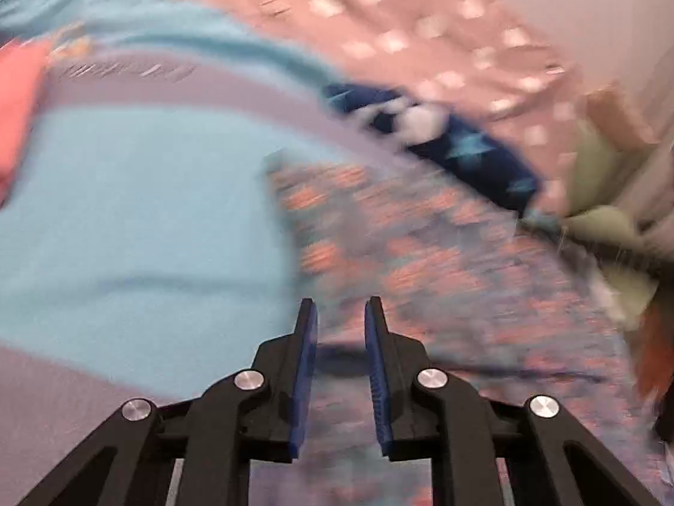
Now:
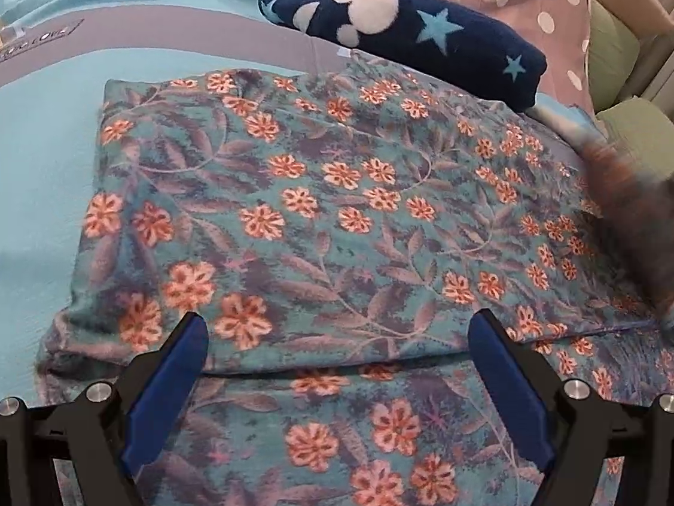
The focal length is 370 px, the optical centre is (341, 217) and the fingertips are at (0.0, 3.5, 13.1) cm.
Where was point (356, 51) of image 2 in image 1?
[422, 163]
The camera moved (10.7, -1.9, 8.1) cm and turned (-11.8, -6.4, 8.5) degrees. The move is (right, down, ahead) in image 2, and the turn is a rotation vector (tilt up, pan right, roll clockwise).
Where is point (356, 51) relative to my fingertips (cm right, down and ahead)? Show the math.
In image 1: (422, 163)
Lens distortion: small
With the camera's turn undone = (422, 163) rotated by (11.8, 6.4, -8.5) degrees = (457, 63)
Disparity in x = 457 − 356 = 101 px
Pixels from centre = 457 − 341 = 116 px
Depth = (focal length × move right − pixels from centre × move ahead) / disparity = (370 × 10.7 − 116 × 8.1) / 101 = (3959 − 939.6) / 101 = 3019.4 / 101 = 29.9 cm
Right of the camera ≈ 1.4 cm
Down from the camera ≈ -14.4 cm
From the fingertips = (right, down, depth) − fingertips = (1.4, -14.4, 29.9) − (0.0, 3.5, 13.1) = (1.4, -17.9, 16.8) cm
Would the fingertips close on that exact spot? no
